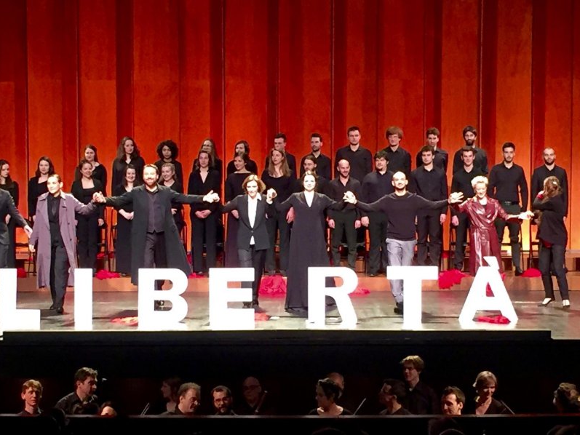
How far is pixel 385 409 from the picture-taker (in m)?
7.79

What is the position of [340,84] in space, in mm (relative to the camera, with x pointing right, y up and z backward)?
(683, 1817, -13794)

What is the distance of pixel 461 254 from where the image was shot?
11370 millimetres

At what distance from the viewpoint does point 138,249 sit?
9593mm

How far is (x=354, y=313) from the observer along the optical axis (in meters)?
8.91

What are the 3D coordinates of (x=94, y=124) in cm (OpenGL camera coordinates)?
(-266, 127, -1369)

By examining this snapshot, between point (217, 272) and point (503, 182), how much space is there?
4.18 m

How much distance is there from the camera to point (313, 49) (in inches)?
541

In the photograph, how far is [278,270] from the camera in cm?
1155

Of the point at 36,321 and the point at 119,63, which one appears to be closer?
the point at 36,321

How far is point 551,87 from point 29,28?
7048 mm

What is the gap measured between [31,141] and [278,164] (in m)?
4.26

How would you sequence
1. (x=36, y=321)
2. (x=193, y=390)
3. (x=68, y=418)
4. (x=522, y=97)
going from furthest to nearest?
(x=522, y=97)
(x=36, y=321)
(x=193, y=390)
(x=68, y=418)

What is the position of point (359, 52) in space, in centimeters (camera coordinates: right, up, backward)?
(94, 224, -1372)

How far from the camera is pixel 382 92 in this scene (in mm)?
13769

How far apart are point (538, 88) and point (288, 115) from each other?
11.0 feet

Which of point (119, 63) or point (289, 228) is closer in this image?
point (289, 228)

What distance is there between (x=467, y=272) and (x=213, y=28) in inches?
194

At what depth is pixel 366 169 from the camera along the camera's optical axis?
38.2 feet

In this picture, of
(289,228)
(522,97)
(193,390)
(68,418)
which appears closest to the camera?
(68,418)

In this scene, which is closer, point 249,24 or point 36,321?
point 36,321

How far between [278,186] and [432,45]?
383cm

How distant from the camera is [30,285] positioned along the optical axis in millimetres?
11479
